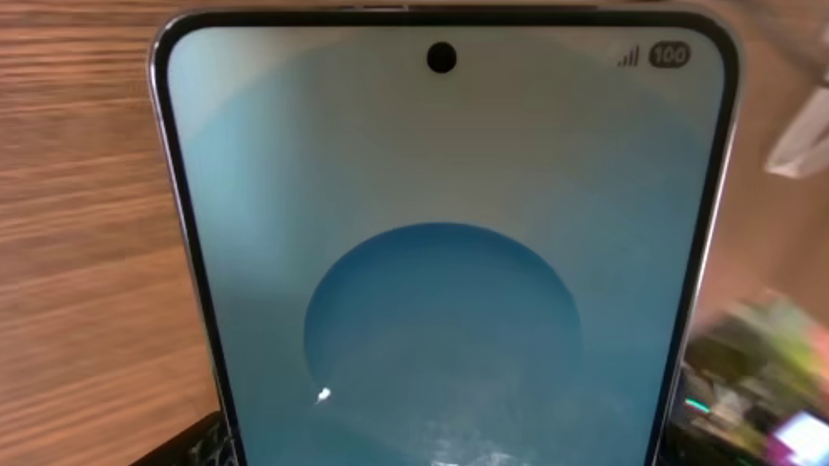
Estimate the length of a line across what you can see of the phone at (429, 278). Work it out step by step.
Actual size ≈ 7.1 cm
Edges: (194, 278), (697, 278)
Size in pixels = 697 − 194 = 503 px
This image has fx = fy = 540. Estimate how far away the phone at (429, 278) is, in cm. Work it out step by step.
Distance from the camera = focal length × actual size ÷ size in pixels = 540 × 7.1 ÷ 503 = 7.6 cm
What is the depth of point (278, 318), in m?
0.08
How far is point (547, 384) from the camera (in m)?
0.08
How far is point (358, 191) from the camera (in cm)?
7.2
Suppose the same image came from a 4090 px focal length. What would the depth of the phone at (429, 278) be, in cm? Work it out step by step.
Distance from the camera = focal length × actual size ÷ size in pixels = 4090 × 7.1 ÷ 503 = 57.7 cm
